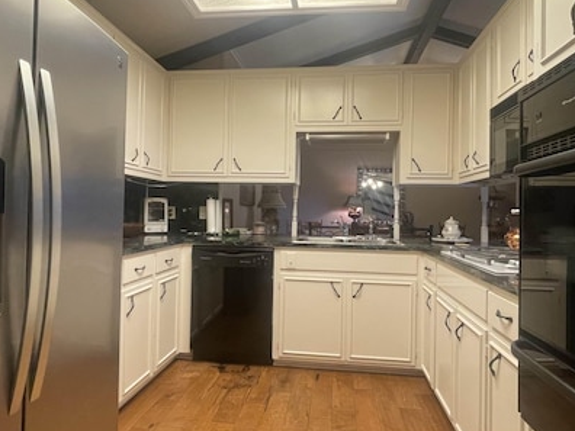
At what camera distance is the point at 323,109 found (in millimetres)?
3034

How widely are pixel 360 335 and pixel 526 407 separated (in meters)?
1.61

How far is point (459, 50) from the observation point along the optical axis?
12.8 ft

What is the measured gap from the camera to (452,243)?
2846mm

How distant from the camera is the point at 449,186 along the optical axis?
3.09 m

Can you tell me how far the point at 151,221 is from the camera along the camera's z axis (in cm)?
305

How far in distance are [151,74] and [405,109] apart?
1950 mm

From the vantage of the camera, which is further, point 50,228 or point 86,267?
point 86,267

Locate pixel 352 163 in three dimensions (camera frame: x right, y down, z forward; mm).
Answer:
(591, -477, 3477)

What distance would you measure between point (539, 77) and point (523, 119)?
12 centimetres

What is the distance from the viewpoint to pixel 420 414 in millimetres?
2110

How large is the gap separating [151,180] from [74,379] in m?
2.20

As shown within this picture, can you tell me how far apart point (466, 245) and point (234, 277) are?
164cm

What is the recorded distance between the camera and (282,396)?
228 cm

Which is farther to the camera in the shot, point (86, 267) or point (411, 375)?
point (411, 375)

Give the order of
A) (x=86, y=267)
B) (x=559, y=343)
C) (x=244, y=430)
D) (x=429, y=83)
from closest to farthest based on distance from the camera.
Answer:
(x=559, y=343) < (x=86, y=267) < (x=244, y=430) < (x=429, y=83)

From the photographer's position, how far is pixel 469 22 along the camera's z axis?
3.35m

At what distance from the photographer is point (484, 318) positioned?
148 cm

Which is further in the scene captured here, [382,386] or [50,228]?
[382,386]

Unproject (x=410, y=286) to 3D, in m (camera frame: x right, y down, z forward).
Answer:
(0.83, 0.48, 2.57)

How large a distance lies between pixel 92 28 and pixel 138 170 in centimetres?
154

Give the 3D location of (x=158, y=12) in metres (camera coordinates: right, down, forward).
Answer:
(-0.86, -1.37, 2.56)

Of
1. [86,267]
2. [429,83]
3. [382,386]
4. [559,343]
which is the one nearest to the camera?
[559,343]
